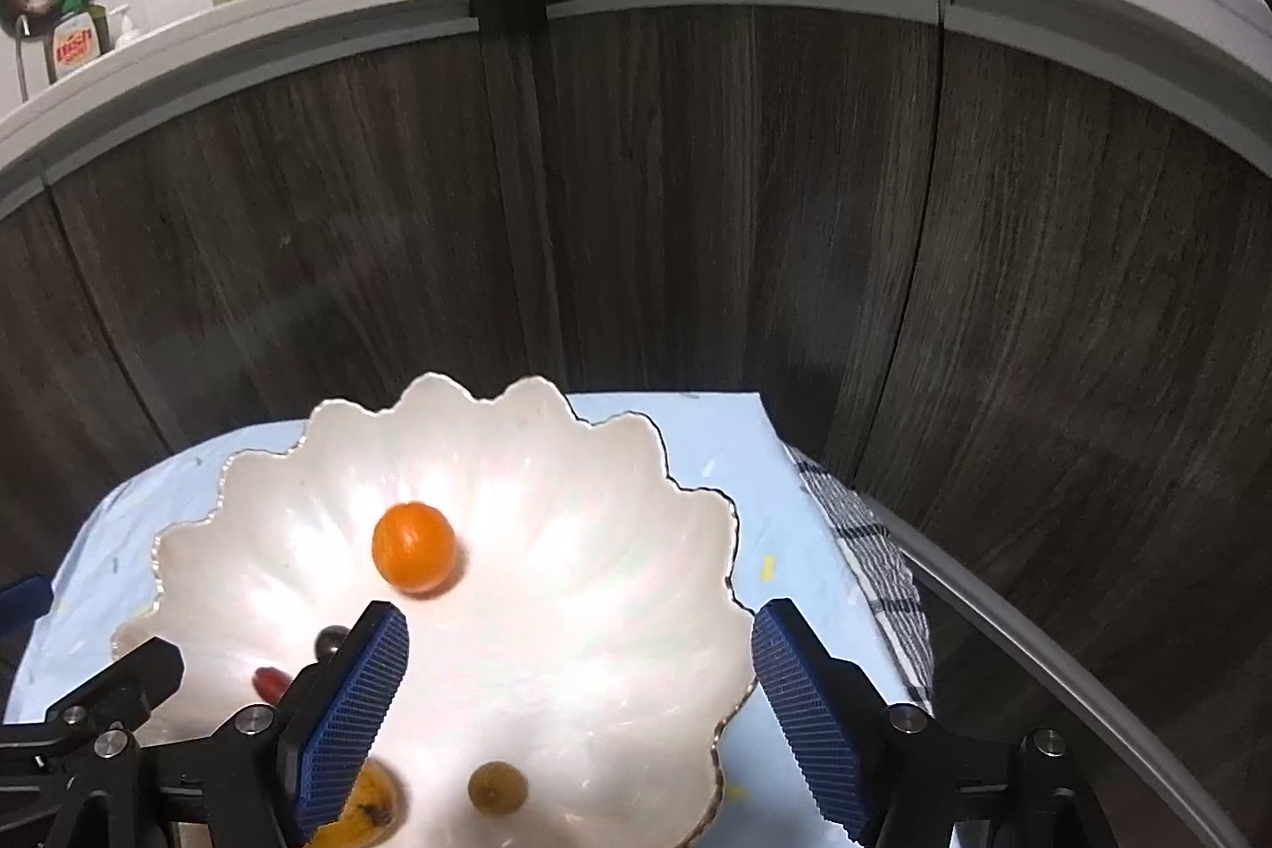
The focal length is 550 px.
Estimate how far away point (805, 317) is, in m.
0.332
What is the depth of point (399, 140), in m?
0.404
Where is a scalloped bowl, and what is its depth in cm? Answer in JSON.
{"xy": [582, 655], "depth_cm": 23.8}
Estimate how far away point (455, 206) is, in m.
0.472
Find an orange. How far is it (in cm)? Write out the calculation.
Pixel: (414, 542)
Endpoints: (414, 501), (414, 593)
Span in the image = 593 − 501 = 92 px
Physical span ≈ 4.5 cm
Depth = focal length × physical span ÷ span in the image = 550 × 4.5 ÷ 92 = 26.9 cm
